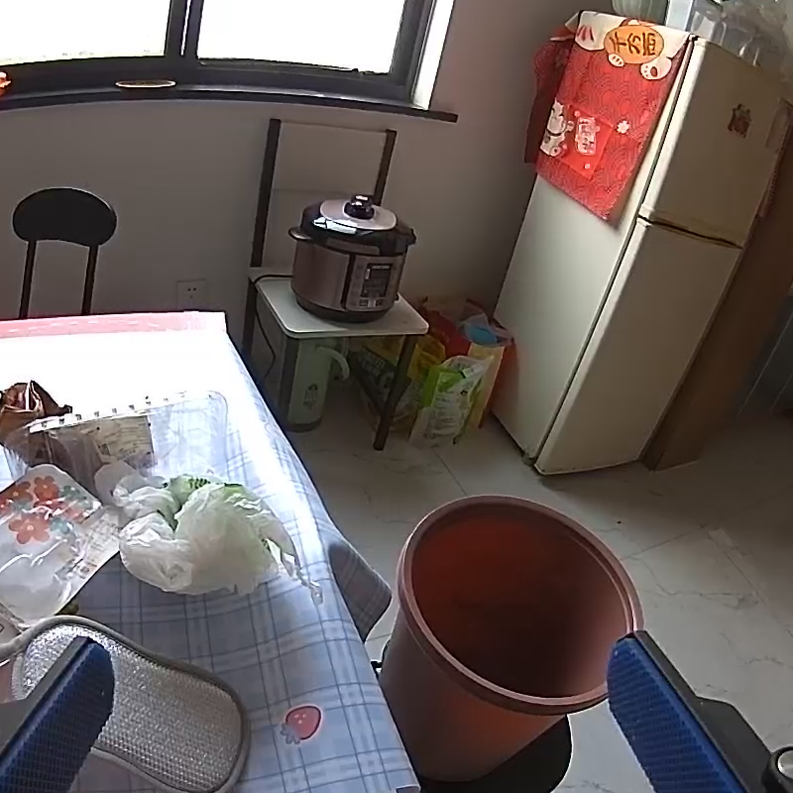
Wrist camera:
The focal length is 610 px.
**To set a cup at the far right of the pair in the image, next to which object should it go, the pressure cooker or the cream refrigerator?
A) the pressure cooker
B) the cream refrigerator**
B

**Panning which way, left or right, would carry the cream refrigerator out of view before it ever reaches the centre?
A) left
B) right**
A

